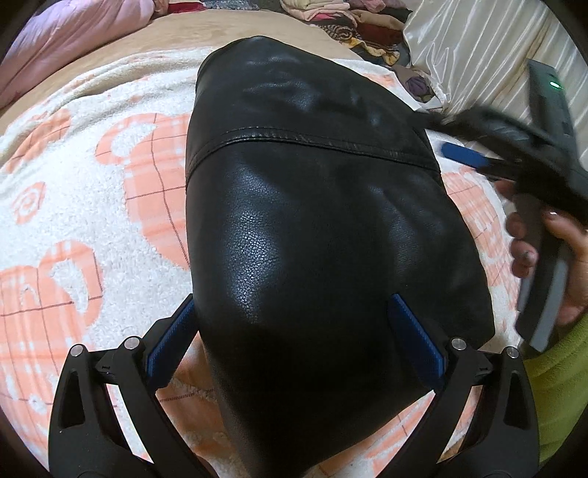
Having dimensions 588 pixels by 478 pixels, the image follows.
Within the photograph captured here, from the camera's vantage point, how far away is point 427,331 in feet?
0.246

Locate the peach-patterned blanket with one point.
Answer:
(91, 177)

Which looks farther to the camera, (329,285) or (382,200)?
(382,200)

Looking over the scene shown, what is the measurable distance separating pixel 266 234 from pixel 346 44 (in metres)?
1.620

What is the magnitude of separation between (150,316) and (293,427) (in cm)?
12.3

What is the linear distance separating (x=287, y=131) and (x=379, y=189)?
0.220 feet

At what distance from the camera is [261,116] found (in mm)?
124

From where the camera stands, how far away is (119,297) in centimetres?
13.1

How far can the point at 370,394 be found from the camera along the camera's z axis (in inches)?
3.69

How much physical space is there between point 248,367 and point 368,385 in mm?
64

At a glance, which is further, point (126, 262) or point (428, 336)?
point (126, 262)

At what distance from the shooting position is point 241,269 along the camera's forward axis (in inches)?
3.61

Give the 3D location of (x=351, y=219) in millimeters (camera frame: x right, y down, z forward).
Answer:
(31, -8, 117)

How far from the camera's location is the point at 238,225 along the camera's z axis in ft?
0.322

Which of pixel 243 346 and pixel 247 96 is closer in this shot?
pixel 243 346

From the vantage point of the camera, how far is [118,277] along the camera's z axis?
0.137 m

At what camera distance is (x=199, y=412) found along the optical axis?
0.353ft

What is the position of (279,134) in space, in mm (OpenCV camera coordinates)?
(-8, -56, 120)
